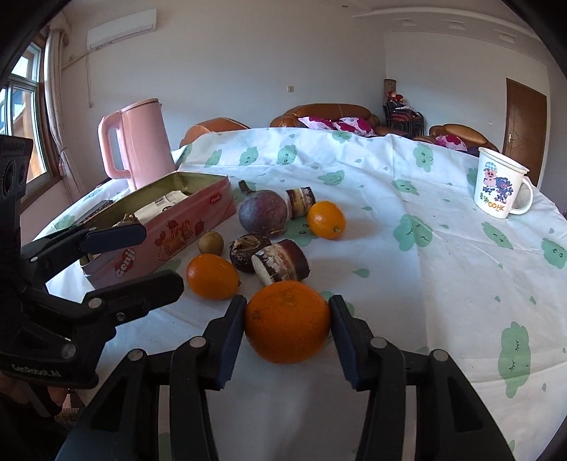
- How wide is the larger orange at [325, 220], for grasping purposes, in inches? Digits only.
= 1.3
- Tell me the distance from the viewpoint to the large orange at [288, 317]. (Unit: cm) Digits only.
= 9.6
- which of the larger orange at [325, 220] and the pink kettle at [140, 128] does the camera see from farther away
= pink kettle
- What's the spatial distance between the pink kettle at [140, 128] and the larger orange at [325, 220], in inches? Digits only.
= 18.8
